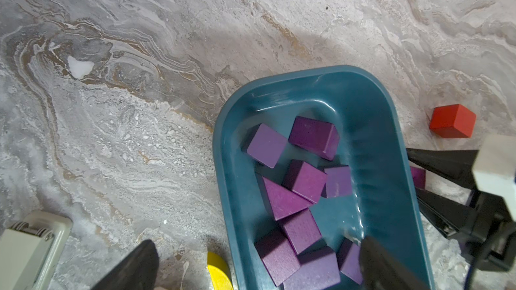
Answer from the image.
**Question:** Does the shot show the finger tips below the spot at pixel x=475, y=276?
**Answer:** No.

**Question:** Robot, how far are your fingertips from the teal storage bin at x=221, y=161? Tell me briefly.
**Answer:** Estimated at 7.4 centimeters.

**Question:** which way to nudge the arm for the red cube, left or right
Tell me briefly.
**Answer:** The red cube? right.

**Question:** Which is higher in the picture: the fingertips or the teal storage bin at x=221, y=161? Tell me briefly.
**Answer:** In the picture, the teal storage bin at x=221, y=161 appears higher than the fingertips.

